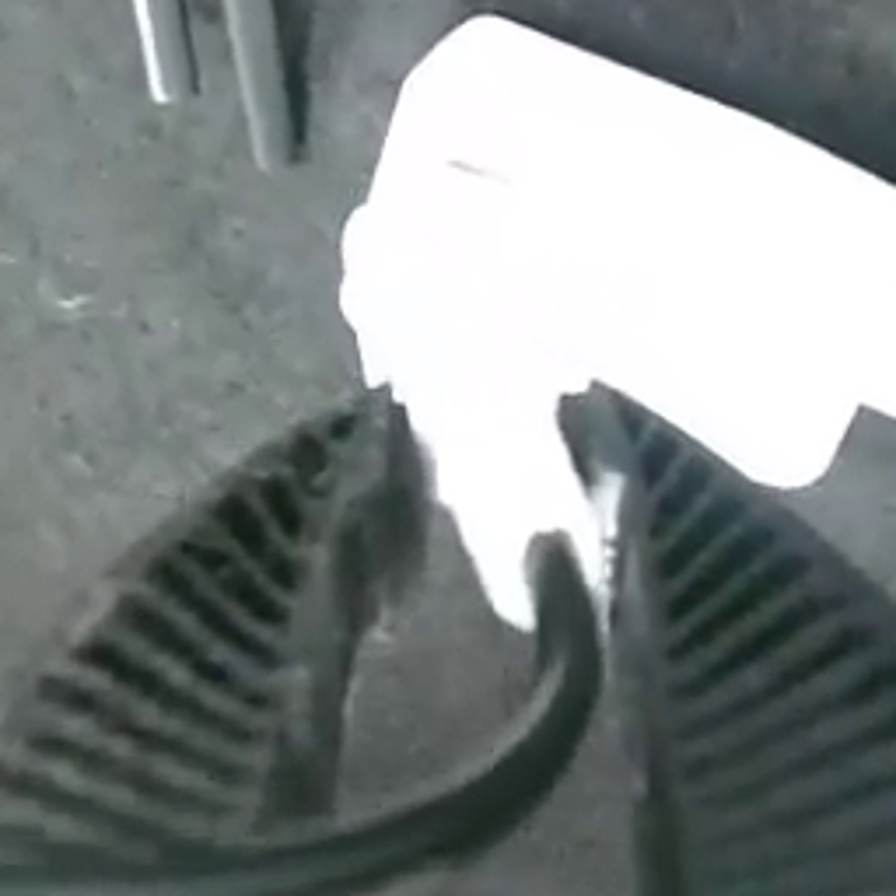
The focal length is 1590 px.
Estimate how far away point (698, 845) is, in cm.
8.7
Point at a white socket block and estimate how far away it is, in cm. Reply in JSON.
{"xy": [659, 253], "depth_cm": 14.4}
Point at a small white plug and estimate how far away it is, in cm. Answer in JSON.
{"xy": [495, 523], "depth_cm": 13.1}
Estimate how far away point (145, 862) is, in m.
0.082
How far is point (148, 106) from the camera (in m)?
0.163
